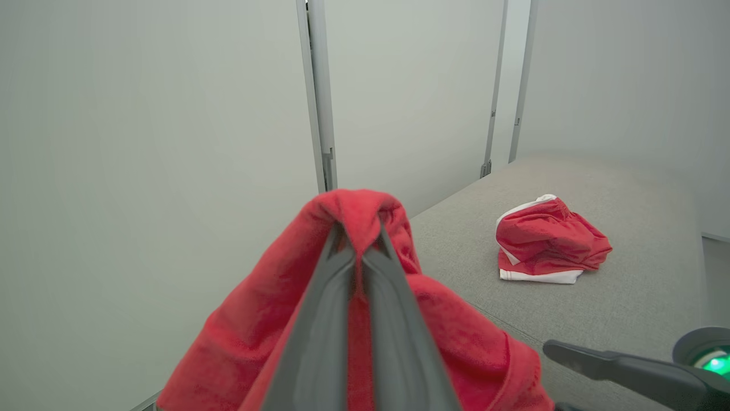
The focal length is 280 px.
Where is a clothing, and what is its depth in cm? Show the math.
Position in the image: (554, 246)
Edges: (495, 234), (608, 242)
Span in the image = sqrt((608 - 495)^2 + (242 - 234)^2) = 113 px
True span: about 18.4 cm
Distance = focal length * true span / span in the image = 280 * 18.4 / 113 = 45.6 cm
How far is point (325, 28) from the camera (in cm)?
66.1
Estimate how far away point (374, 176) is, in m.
0.950
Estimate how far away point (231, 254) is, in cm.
65.2
